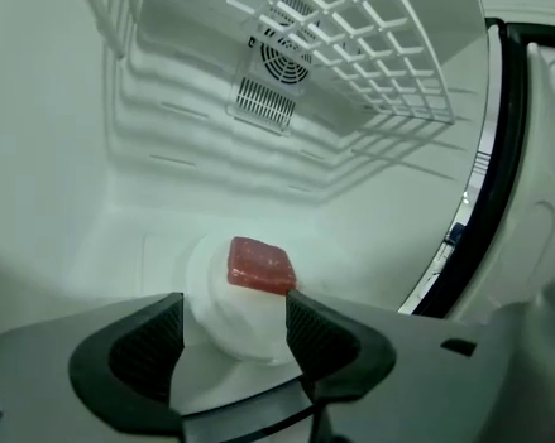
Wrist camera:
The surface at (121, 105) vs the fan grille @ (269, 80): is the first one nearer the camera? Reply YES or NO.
YES.

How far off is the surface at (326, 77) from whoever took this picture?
Roughly 22.0 cm.

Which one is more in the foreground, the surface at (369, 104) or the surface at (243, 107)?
The surface at (243, 107).

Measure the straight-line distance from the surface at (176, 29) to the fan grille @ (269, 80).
Roughly 12.4 cm.

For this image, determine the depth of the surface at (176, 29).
Roughly 11.9 cm.

